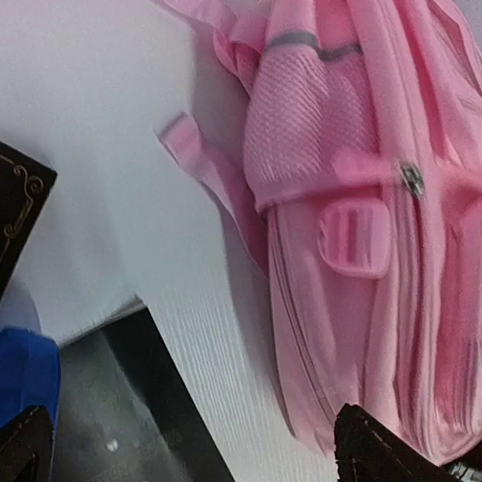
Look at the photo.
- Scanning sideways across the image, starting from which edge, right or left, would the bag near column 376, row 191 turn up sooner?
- right
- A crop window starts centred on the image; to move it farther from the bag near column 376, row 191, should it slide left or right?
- left
